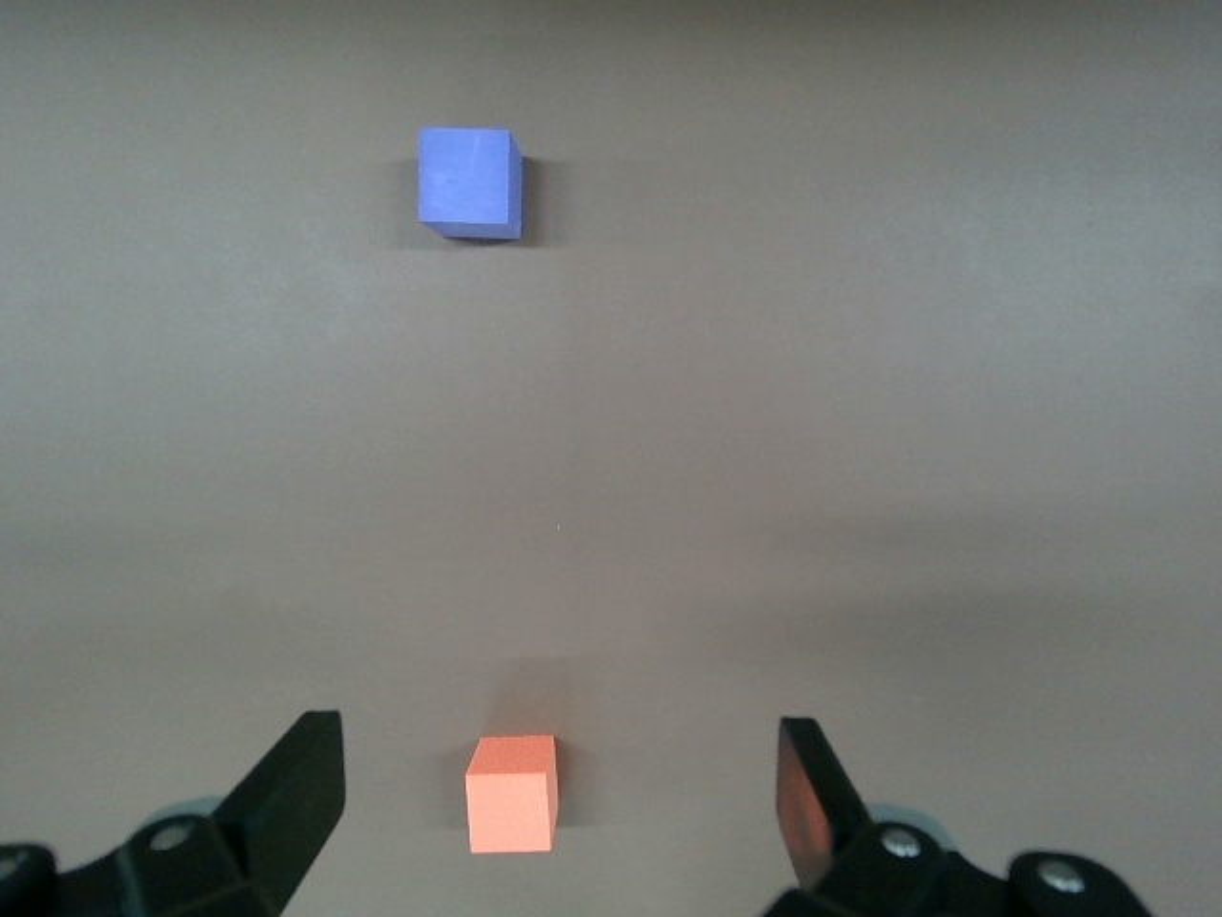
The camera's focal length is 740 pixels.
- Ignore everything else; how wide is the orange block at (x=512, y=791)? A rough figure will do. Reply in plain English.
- About 7 cm.
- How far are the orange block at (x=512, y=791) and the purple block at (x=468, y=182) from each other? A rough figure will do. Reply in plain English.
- The distance is about 43 cm.
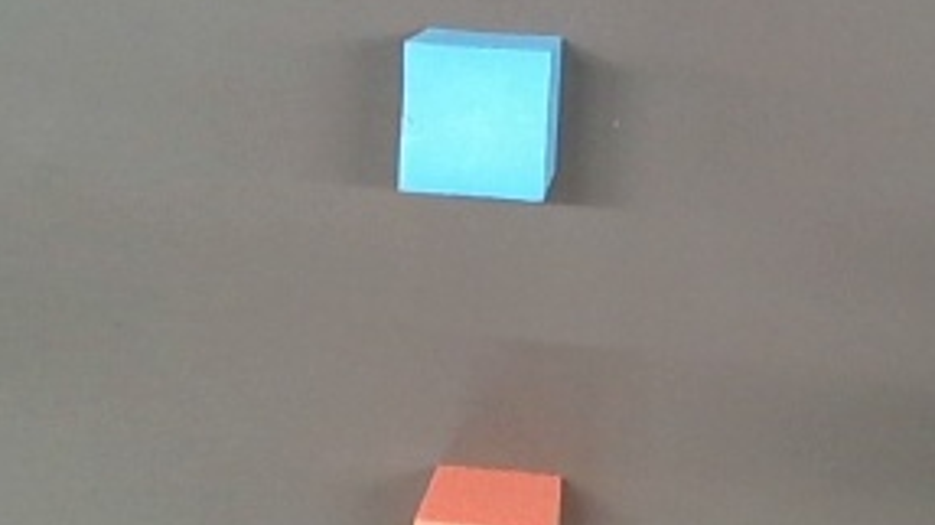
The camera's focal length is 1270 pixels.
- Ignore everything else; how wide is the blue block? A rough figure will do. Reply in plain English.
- About 6 cm.
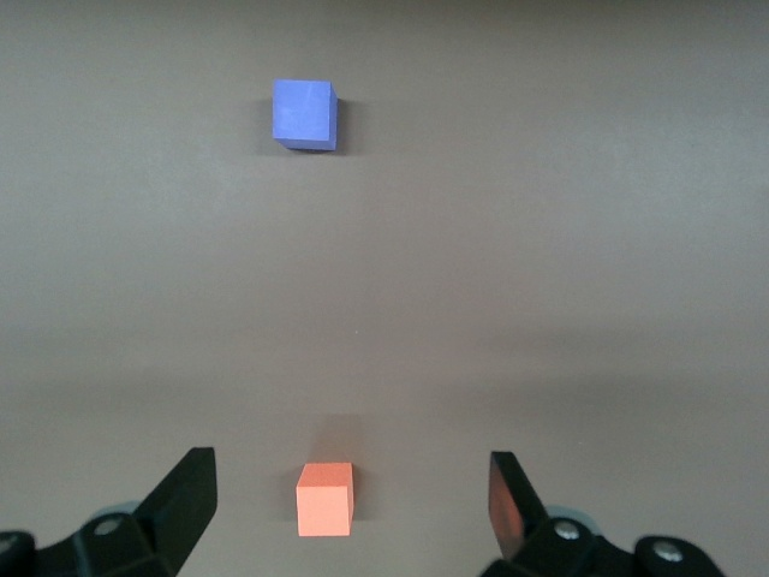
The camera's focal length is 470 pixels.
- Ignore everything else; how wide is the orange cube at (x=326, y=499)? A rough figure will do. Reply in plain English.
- About 7 cm.
